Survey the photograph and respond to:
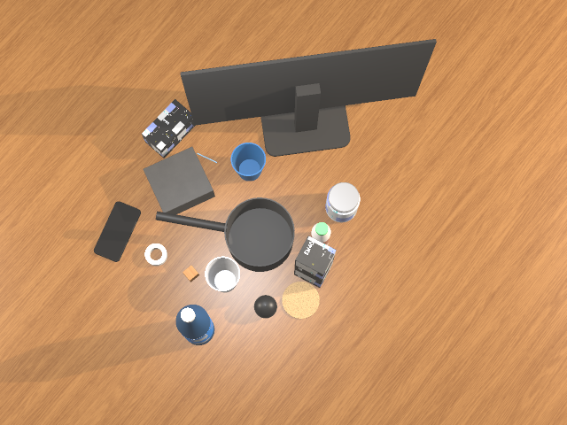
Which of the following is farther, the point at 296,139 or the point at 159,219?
the point at 296,139

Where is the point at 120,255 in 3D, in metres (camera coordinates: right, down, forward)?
(-0.406, 0.107, 2.440)

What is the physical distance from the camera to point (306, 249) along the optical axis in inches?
88.27

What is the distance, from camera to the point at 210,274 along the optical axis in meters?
2.38

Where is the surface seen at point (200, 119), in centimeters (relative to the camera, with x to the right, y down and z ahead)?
(-20.2, -22.6, 239.4)

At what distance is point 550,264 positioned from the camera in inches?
96.22

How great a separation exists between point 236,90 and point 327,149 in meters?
0.37

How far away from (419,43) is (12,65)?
1096mm

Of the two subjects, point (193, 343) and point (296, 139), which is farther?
point (296, 139)

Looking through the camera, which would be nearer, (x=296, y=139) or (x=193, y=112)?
(x=193, y=112)

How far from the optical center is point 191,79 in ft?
6.97

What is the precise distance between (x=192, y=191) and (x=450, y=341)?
73.1 centimetres

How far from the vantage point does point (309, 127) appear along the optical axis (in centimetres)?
249.0

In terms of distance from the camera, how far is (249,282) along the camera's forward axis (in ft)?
7.98

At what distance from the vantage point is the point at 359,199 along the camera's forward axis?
2.38 metres

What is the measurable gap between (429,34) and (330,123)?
0.36m

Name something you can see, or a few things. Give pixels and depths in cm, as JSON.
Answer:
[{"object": "coaster", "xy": [300, 299], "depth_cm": 241.9}, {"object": "cup", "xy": [248, 161], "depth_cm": 249.9}]

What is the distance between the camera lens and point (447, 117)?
2.53m
